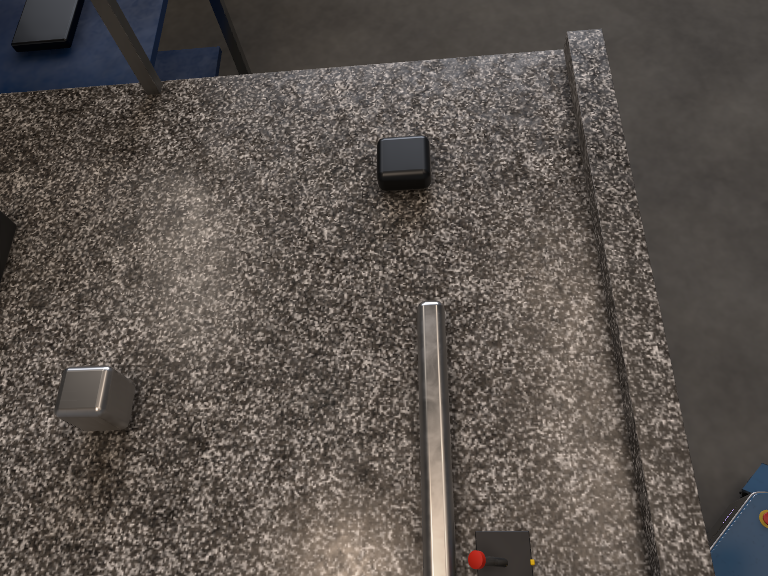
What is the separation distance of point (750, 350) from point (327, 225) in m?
1.55

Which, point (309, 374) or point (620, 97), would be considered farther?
point (620, 97)

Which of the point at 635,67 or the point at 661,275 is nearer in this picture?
the point at 661,275

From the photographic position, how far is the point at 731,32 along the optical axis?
284.7 centimetres

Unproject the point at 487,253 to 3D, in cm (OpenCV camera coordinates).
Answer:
(23.7, -7.9, 151.3)

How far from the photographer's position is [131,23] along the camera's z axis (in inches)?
80.09

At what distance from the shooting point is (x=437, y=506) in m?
1.22

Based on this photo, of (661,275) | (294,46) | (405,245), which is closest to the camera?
(405,245)

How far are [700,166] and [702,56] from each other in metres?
0.58

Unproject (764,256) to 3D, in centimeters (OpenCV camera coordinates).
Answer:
(136.3, -11.3, 236.6)

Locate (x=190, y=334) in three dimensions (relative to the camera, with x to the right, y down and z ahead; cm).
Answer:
(-43.9, 10.6, 149.9)

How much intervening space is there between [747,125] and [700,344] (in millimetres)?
990

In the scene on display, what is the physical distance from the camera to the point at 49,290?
5.222 ft

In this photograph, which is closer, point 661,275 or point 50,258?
point 50,258

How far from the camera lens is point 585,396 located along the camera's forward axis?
1.34m

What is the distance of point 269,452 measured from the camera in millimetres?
1358

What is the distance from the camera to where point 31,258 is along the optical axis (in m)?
1.64

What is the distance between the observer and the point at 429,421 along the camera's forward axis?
1.29 m

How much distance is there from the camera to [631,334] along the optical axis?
132.8cm

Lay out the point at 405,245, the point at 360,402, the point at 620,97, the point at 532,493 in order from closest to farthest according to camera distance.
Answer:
the point at 532,493, the point at 360,402, the point at 405,245, the point at 620,97

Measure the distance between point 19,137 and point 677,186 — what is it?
224.7 cm

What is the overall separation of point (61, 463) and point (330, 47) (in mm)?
2269

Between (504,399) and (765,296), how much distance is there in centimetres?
144.7
